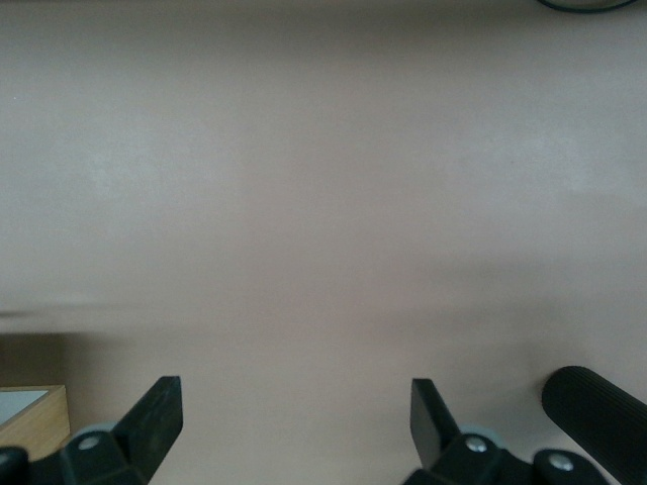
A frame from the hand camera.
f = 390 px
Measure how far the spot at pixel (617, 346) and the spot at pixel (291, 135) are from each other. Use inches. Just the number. 22.5
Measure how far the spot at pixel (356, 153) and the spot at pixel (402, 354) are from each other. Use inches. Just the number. 11.7
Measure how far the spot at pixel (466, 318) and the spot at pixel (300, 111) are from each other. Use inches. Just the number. 14.8
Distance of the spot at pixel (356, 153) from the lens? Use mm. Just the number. 536
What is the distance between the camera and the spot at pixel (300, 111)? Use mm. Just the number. 528
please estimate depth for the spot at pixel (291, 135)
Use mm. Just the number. 531
